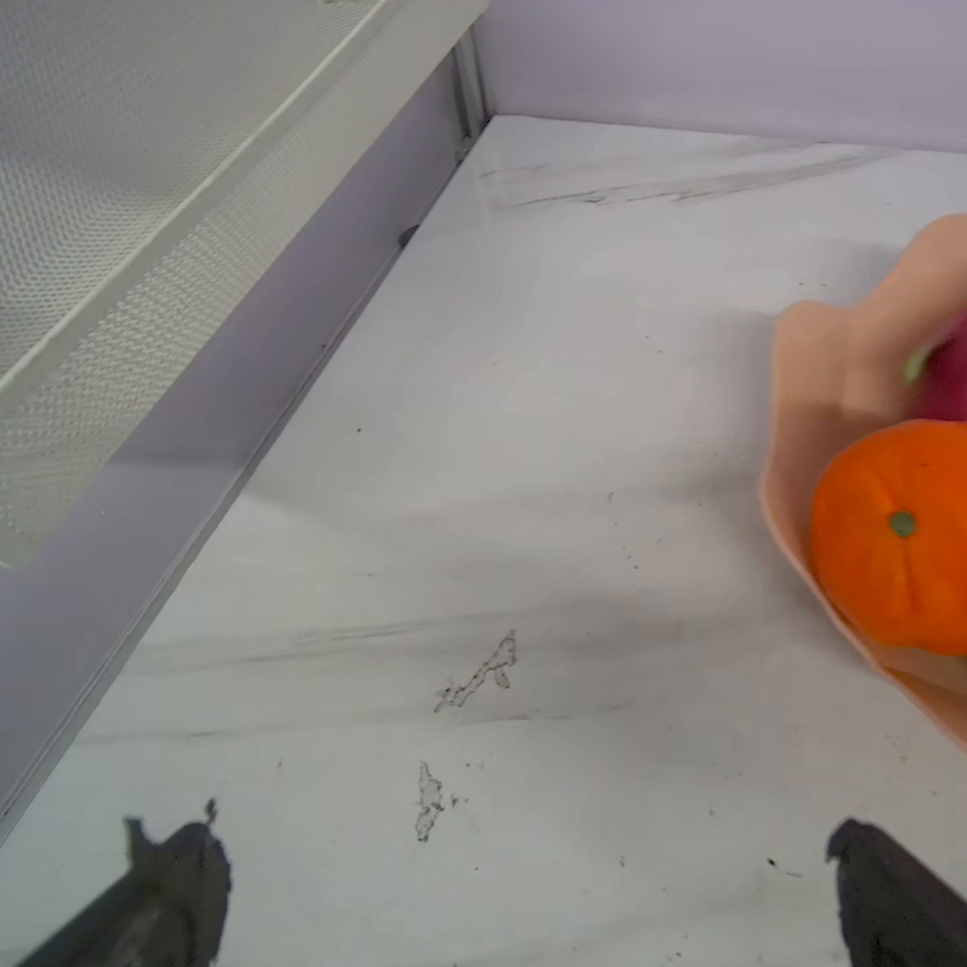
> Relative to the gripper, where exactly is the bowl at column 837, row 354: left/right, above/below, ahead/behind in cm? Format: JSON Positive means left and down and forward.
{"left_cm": -14, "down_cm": -2, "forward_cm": 23}
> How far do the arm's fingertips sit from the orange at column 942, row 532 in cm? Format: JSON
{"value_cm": 15}
